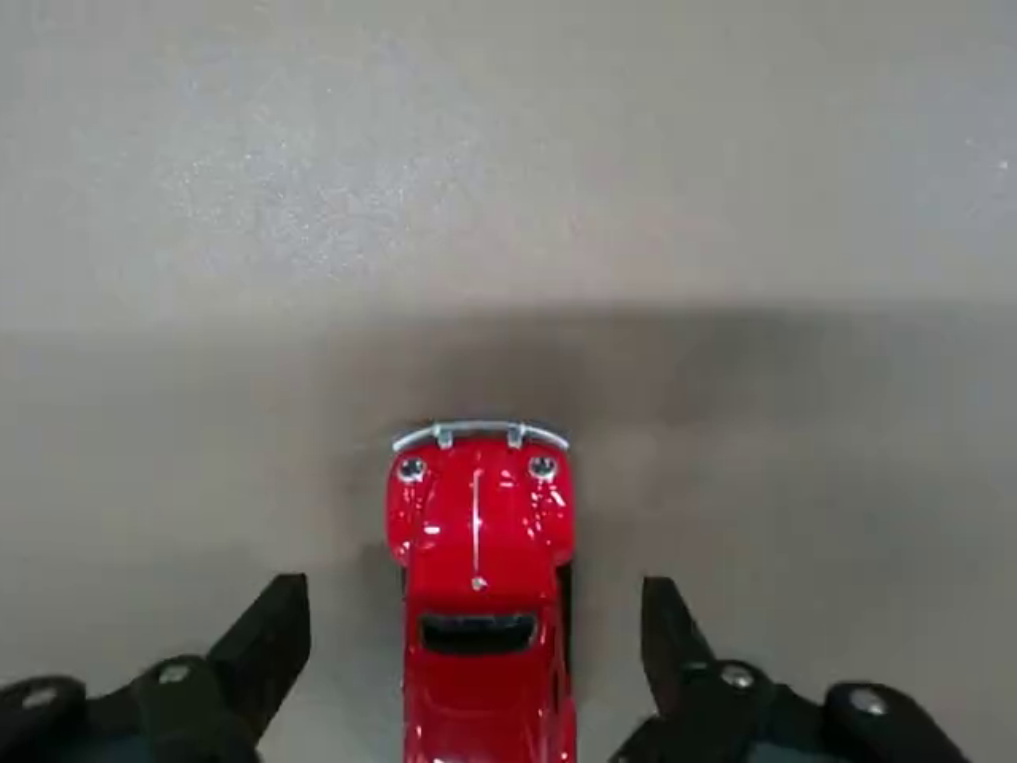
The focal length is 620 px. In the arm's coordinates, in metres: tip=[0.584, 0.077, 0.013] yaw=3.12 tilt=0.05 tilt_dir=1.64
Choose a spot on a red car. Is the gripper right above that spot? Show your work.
Red car: at (479, 590)
Going straight down, the gripper lands at: (478, 590)
Offset right in the picture ~ 0.001 m
Offset up in the picture ~ 0.011 m
Picture right, in the arm's axes = (cos(yaw), sin(yaw)) = (cos(3.12), sin(3.12)) = (-1.000, 0.022)
Picture up, in the arm's axes = (-sin(yaw), cos(yaw)) = (-0.022, -1.000)
Move = offset right * picture right + offset up * picture up = 0.001 * (-1.000, 0.022) + 0.011 * (-0.022, -1.000) = (-0.001, -0.011) m
New position = tip + move = (0.584, 0.077) + (-0.001, -0.011) = (0.583, 0.066) m
Distance to move = sqrt((-0.001)**2 + (-0.011)**2) = 0.011 m
Lined up (within 0.02 m)? 0.011 < 0.02, so yes
